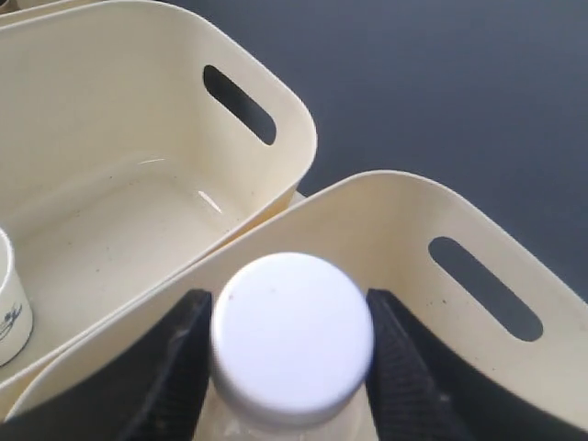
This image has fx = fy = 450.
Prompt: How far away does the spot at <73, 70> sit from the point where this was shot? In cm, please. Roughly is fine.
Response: 30 cm

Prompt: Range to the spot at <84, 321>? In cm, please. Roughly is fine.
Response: 31 cm

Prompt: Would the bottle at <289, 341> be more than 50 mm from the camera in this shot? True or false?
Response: True

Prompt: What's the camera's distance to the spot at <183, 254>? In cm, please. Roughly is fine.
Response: 35 cm

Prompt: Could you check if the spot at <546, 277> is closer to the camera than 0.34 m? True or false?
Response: True

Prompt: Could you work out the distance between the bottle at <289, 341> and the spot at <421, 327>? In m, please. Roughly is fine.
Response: 0.03 m

